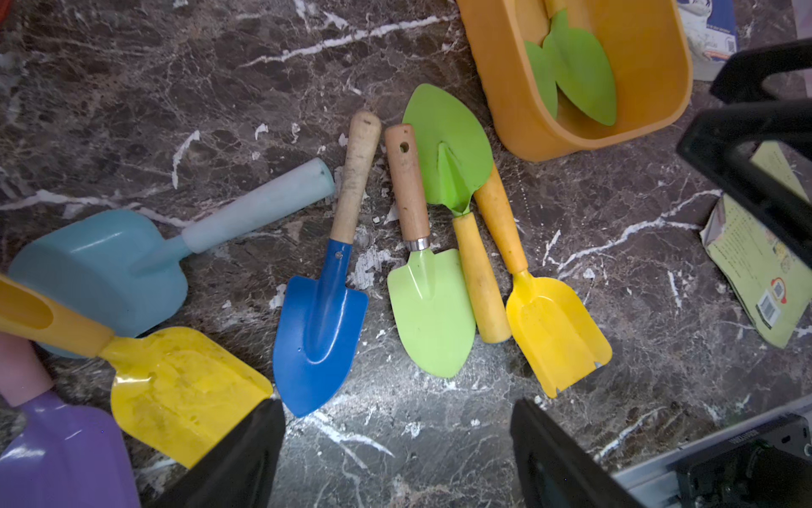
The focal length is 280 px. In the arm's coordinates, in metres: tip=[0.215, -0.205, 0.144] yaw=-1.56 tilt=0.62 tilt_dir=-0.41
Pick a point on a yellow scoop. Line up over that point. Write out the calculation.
Yellow scoop: at (184, 392)
Spot straight below the gripper: (348, 339)
Error right in the picture ≈ -0.109 m
Error up in the picture ≈ -0.029 m
Picture right, in the arm's axes = (cos(yaw), sin(yaw)) = (cos(-1.56), sin(-1.56)) = (0.011, -1.000)
Picture up, in the arm's axes = (-sin(yaw), cos(yaw)) = (1.000, 0.011)
Move = error right × picture right + error up × picture up = -0.109 × (0.011, -1.000) + (-0.029) × (1.000, 0.011) = (-0.030, 0.109) m
Target = tip + move = (0.215, -0.205) + (-0.030, 0.109) = (0.185, -0.096) m
Distance to move = √((-0.030)² + 0.109²) = 0.113 m
Already lined up (within 0.02 m)? 0.113 ≥ 0.02, so no
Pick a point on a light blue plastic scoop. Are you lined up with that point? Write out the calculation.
Light blue plastic scoop: at (102, 265)
Spot straight below the gripper: (348, 339)
Error right in the picture ≈ -0.155 m
Error up in the picture ≈ 0.051 m
Picture right, in the arm's axes = (cos(yaw), sin(yaw)) = (cos(-1.56), sin(-1.56)) = (0.011, -1.000)
Picture up, in the arm's axes = (-sin(yaw), cos(yaw)) = (1.000, 0.011)
Move = error right × picture right + error up × picture up = -0.155 × (0.011, -1.000) + 0.051 × (1.000, 0.011) = (0.049, 0.156) m
Target = tip + move = (0.215, -0.205) + (0.049, 0.156) = (0.264, -0.049) m
Distance to move = √(0.049² + 0.156²) = 0.164 m
Lined up (within 0.02 m)? 0.164 ≥ 0.02, so no
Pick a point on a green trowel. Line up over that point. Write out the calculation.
Green trowel: at (432, 311)
Spot straight below the gripper: (348, 339)
Error right in the picture ≈ 0.067 m
Error up in the picture ≈ 0.018 m
Picture right, in the arm's axes = (cos(yaw), sin(yaw)) = (cos(-1.56), sin(-1.56)) = (0.011, -1.000)
Picture up, in the arm's axes = (-sin(yaw), cos(yaw)) = (1.000, 0.011)
Move = error right × picture right + error up × picture up = 0.067 × (0.011, -1.000) + 0.018 × (1.000, 0.011) = (0.019, -0.067) m
Target = tip + move = (0.215, -0.205) + (0.019, -0.067) = (0.234, -0.272) m
Distance to move = √(0.019² + (-0.067)²) = 0.070 m
Already lined up (within 0.02 m)? 0.070 ≥ 0.02, so no
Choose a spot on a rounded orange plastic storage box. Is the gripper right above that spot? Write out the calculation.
Rounded orange plastic storage box: at (635, 27)
Spot straight below the gripper: (348, 339)
Error right in the picture ≈ 0.248 m
Error up in the picture ≈ 0.255 m
Picture right, in the arm's axes = (cos(yaw), sin(yaw)) = (cos(-1.56), sin(-1.56)) = (0.011, -1.000)
Picture up, in the arm's axes = (-sin(yaw), cos(yaw)) = (1.000, 0.011)
Move = error right × picture right + error up × picture up = 0.248 × (0.011, -1.000) + 0.255 × (1.000, 0.011) = (0.258, -0.245) m
Target = tip + move = (0.215, -0.205) + (0.258, -0.245) = (0.473, -0.450) m
Distance to move = √(0.258² + (-0.245)²) = 0.356 m
Lined up (within 0.02 m)? 0.356 ≥ 0.02, so no
